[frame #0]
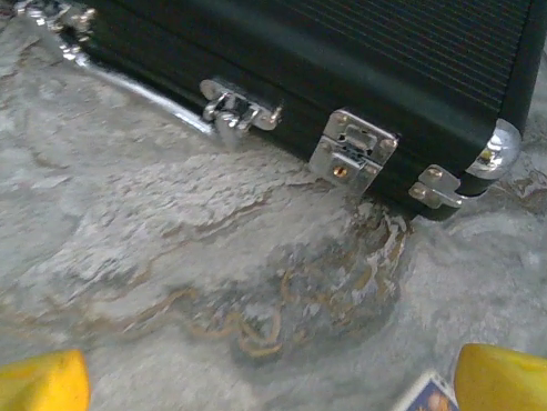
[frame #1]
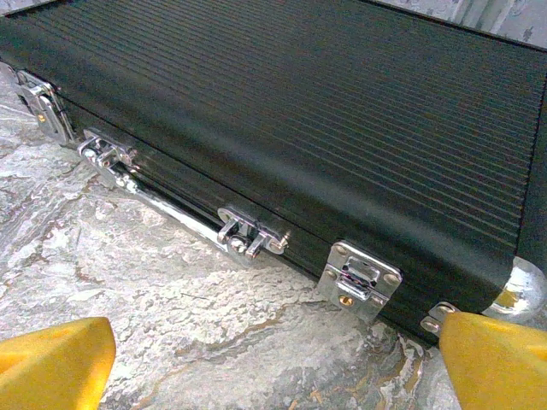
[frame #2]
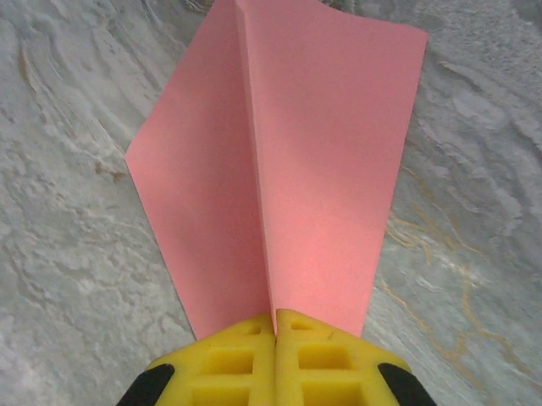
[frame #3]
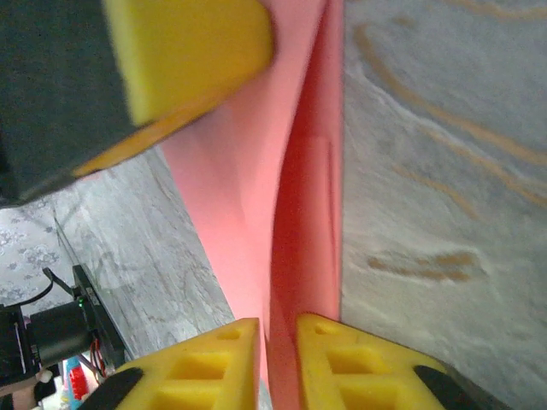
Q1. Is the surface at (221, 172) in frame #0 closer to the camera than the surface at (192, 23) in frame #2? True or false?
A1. false

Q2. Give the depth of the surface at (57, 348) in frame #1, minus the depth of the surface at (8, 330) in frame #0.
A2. -84 mm

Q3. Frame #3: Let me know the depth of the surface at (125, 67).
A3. approximately 66 mm

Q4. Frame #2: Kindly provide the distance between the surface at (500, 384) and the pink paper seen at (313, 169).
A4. approximately 91 mm

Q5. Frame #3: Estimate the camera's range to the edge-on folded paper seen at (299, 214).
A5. approximately 89 mm

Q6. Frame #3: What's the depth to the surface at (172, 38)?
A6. approximately 68 mm

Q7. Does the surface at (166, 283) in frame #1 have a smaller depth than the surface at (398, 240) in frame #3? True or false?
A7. false

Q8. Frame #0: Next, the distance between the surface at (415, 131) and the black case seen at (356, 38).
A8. approximately 42 mm

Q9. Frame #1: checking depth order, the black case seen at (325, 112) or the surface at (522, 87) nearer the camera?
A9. the black case seen at (325, 112)

